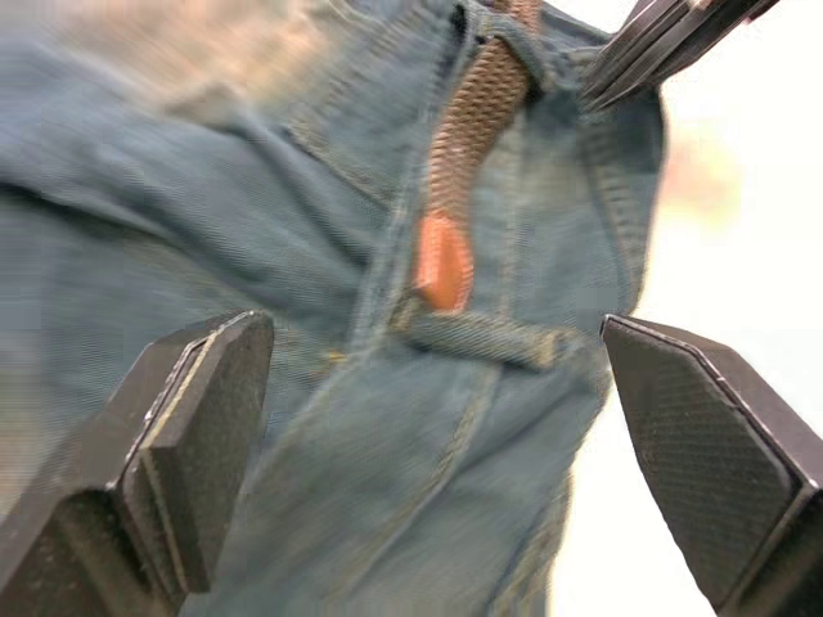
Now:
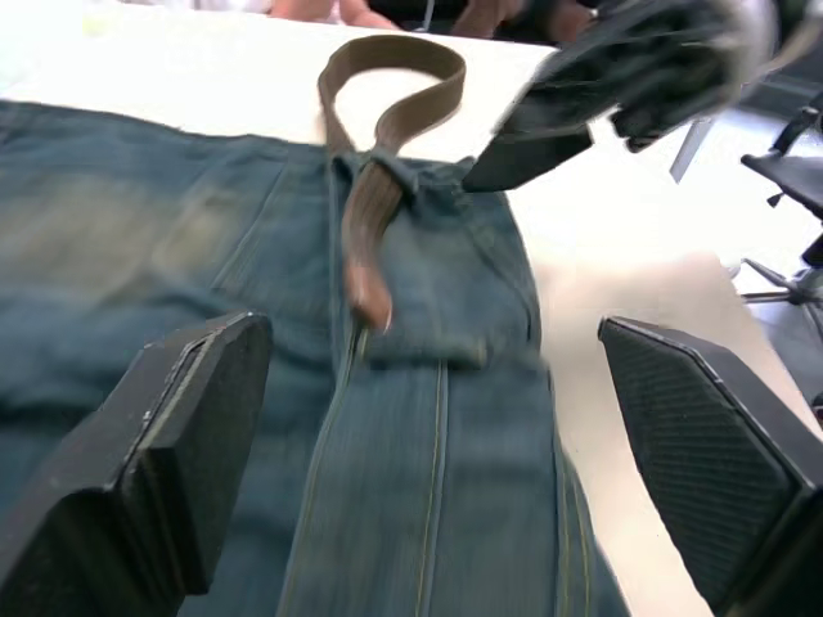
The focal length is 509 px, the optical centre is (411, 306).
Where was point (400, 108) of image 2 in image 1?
out of view
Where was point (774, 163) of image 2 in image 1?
out of view
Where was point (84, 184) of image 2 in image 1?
out of view
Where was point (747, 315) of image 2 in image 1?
out of view
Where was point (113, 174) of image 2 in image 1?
out of view
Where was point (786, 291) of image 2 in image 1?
out of view
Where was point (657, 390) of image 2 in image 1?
on the gripper
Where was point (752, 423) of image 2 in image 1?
on the gripper
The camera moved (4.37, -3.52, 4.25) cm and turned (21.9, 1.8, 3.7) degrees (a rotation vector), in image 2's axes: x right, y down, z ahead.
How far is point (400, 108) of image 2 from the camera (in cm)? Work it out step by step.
Match in image 1: out of view, so can't triangulate
Depth: about 38.9 cm
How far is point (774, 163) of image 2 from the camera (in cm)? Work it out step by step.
Match in image 1: out of view, so can't triangulate
Depth: about 113.5 cm
